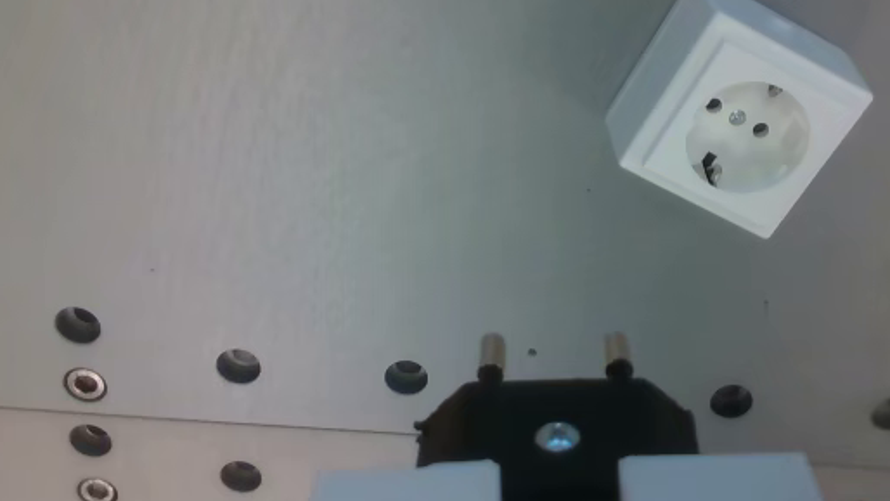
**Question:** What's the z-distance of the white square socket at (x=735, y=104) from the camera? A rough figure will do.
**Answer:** About 0.36 m.

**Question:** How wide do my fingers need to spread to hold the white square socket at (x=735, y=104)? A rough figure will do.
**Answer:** About 0.07 m.

